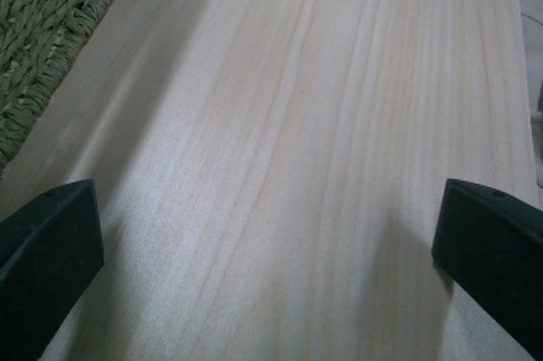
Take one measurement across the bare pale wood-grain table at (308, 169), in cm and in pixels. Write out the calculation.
Actual size ~ 16.9 cm
Edges: (7, 169), (534, 169)
Size in pixels = 534 - 7 = 527 px
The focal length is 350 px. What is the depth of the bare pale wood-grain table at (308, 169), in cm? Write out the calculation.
Distance from the camera = focal length * actual size / size in pixels = 350 * 16.9 / 527 = 11.2 cm
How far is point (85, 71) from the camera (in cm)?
12.7
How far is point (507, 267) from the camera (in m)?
0.067
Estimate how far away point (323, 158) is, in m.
0.112
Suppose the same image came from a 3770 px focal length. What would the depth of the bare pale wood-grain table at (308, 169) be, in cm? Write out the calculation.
Distance from the camera = focal length * actual size / size in pixels = 3770 * 16.9 / 527 = 120.9 cm
